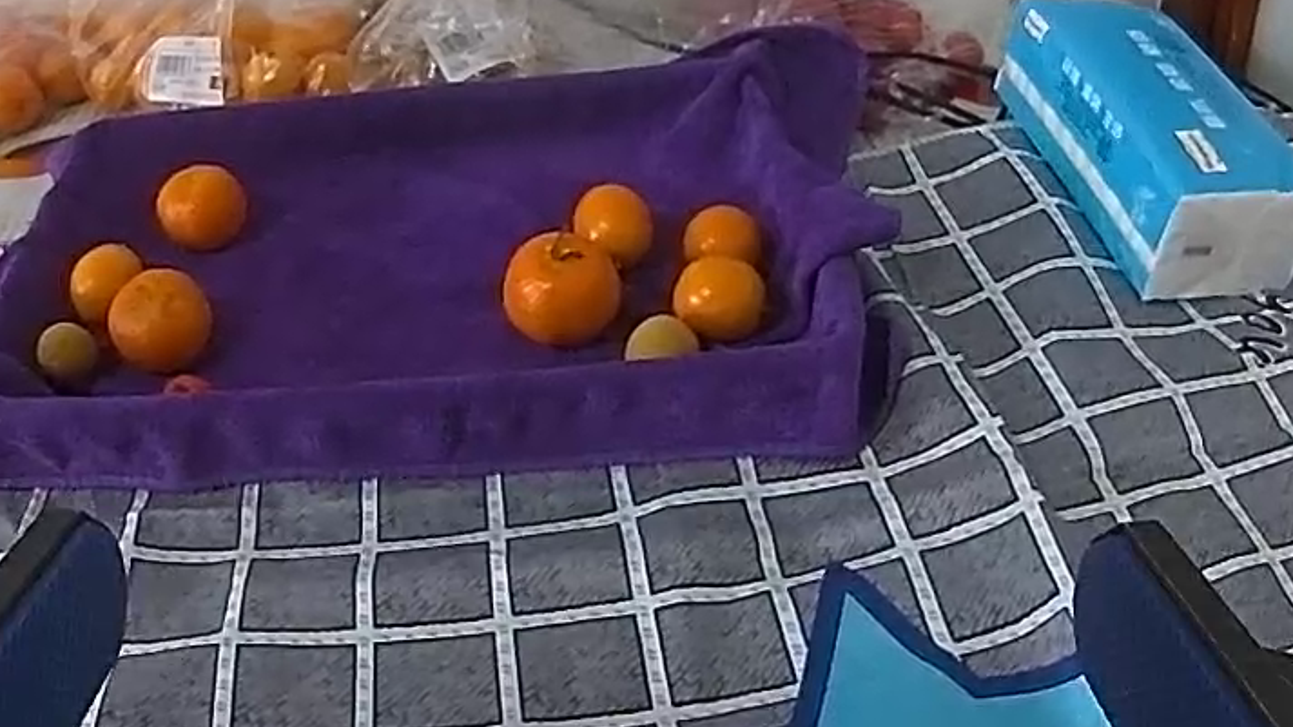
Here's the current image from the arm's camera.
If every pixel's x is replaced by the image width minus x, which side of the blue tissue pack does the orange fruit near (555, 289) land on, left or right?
Right
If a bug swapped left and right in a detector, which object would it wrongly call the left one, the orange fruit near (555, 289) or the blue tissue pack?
The blue tissue pack
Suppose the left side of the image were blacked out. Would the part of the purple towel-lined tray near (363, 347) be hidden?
Yes
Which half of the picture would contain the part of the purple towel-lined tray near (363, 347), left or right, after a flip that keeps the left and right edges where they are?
Left
